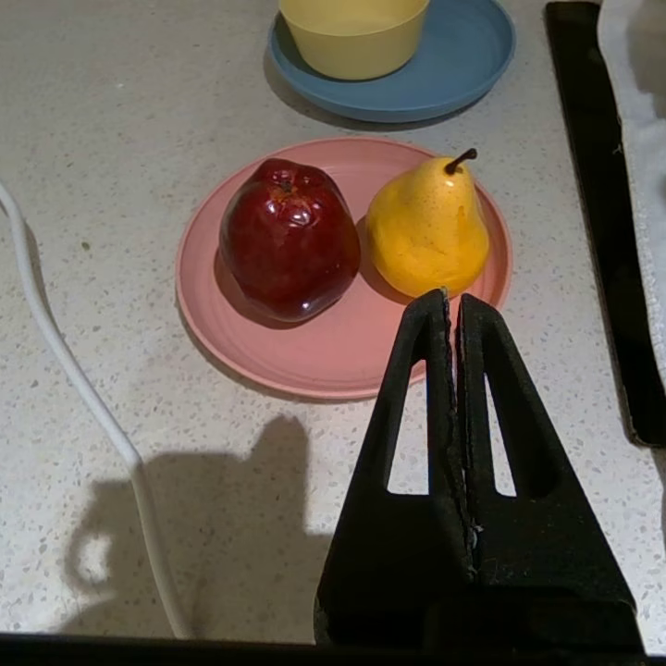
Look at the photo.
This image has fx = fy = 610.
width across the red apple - 7.6 cm.
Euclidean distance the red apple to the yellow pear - 7.3 cm.
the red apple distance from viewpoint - 29.8 cm.
